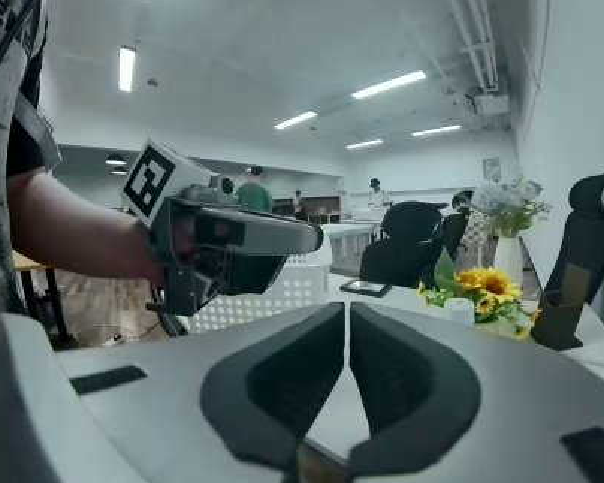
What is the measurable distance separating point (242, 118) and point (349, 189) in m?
3.43

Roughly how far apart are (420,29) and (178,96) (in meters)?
4.95

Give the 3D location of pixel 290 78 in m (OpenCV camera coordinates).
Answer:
(-0.346, -3.189, 3.783)

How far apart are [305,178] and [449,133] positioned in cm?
411.9

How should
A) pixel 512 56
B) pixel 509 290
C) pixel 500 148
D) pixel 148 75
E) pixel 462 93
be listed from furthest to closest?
pixel 500 148
pixel 148 75
pixel 462 93
pixel 512 56
pixel 509 290

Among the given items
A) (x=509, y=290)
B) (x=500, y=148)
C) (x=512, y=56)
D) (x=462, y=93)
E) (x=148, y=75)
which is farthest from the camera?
(x=500, y=148)

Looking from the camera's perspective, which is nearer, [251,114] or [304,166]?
[251,114]

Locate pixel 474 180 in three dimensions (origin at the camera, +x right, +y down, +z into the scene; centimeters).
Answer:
(443.6, -142.7, 460.8)

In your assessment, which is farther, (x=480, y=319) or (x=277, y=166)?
(x=277, y=166)

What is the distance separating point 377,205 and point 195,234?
4519mm

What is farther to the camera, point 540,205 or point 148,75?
point 148,75

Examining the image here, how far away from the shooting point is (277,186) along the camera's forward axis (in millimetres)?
5789

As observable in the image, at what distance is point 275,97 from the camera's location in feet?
15.41

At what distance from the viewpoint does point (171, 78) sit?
368.8 centimetres

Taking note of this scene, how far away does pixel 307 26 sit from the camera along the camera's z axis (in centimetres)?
234.1

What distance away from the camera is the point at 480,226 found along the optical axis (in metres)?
2.81

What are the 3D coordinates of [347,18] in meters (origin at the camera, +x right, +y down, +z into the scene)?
(0.491, -3.004, 2.103)

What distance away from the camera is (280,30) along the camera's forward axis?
2.47 meters

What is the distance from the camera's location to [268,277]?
24.1 cm

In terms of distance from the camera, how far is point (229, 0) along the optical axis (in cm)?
190.3

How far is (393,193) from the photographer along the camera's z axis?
571.8 centimetres

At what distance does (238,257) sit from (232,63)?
463.1 centimetres

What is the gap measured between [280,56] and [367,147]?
3.54 m
